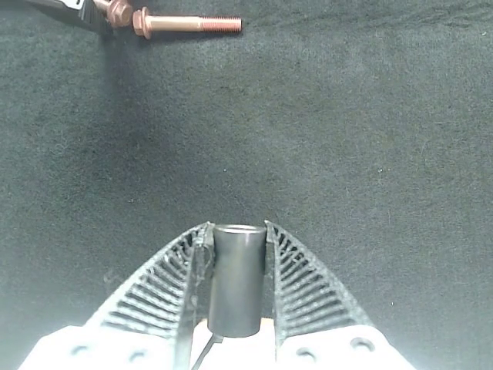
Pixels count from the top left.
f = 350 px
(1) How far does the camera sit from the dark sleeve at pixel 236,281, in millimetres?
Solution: About 121 millimetres.
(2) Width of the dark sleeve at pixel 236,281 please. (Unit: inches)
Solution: That'd be about 0.7 inches.
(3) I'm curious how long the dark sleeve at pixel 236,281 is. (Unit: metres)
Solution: It measures roughly 0.039 metres.
